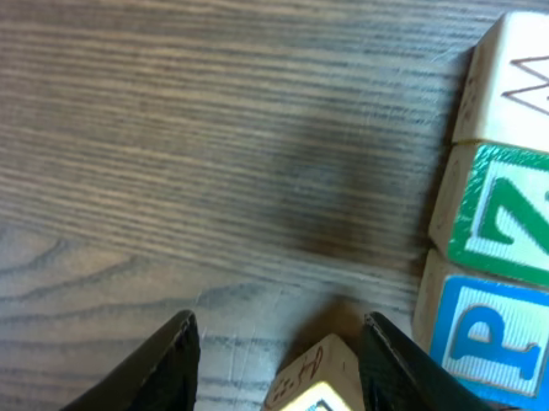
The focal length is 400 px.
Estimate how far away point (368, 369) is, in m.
0.086
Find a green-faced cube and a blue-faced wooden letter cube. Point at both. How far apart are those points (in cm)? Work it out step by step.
Green-faced cube: pixel (522, 196), depth ≈ 9.3 cm
Blue-faced wooden letter cube: pixel (492, 325), depth ≈ 9.7 cm
Offset across the image ≈ 3.2 cm
Depth offset = 9.7 − 9.3 = 0.4 cm
Straight-line distance = √(offset across the image² + depth offset²) = √(3.2² + 0.4²) = 3.2 cm
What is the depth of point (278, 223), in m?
0.138
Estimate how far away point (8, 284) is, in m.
0.166
